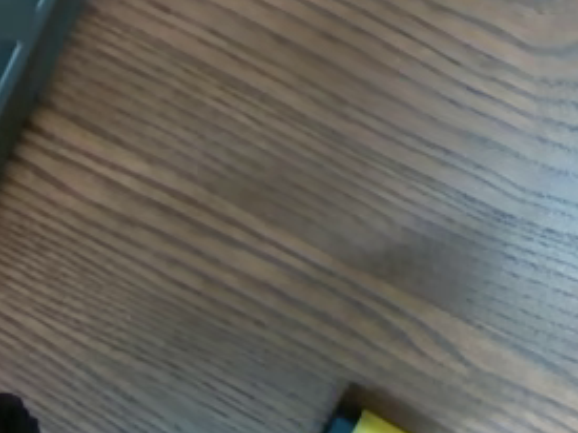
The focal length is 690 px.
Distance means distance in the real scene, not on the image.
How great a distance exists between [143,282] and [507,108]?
142mm

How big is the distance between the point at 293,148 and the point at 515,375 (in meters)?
0.112

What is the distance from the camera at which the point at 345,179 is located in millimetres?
240

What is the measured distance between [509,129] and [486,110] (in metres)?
0.010

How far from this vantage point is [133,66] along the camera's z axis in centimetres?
25.0

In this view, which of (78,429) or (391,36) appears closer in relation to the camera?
(391,36)

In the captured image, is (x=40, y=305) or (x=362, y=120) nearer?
(x=362, y=120)

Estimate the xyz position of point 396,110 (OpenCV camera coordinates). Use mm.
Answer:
(38, -37, 236)

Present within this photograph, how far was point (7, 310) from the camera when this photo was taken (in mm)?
260

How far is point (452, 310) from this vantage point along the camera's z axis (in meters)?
0.235

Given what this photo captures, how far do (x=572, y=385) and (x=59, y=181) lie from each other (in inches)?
7.65

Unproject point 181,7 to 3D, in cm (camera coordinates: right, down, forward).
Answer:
(-3.7, -7.4, 24.6)

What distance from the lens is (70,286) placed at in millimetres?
256

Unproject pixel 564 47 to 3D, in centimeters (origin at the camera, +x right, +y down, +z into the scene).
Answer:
(9.6, -5.9, 22.6)

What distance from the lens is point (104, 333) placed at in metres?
0.255

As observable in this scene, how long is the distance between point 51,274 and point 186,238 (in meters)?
0.049

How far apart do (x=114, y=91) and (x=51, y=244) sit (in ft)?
0.191

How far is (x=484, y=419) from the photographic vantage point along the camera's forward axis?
0.235m

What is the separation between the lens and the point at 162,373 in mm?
252

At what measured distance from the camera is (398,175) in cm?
23.7
